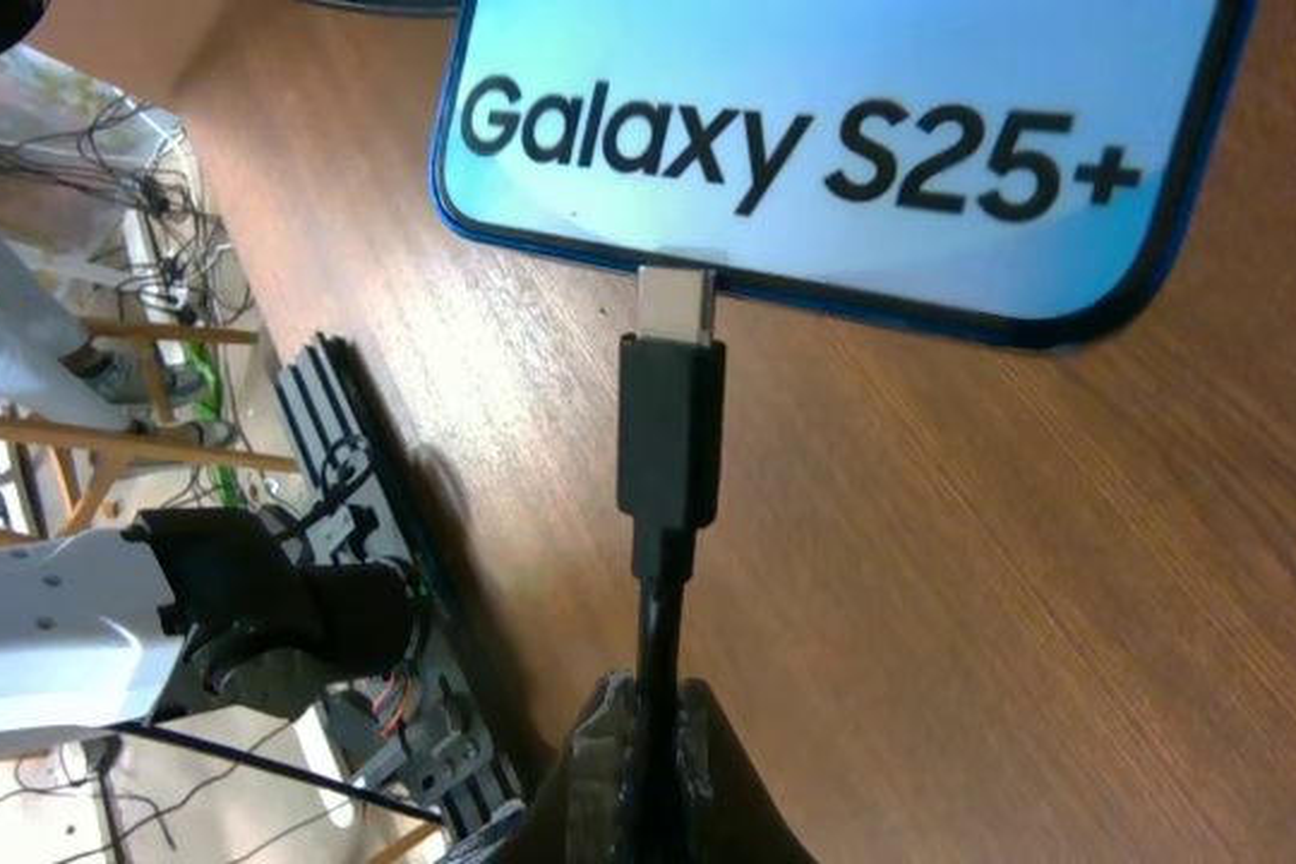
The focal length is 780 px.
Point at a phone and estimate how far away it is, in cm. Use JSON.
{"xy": [817, 145], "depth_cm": 6.9}
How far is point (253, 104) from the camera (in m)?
0.623
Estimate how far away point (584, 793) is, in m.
0.064
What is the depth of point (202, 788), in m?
1.801
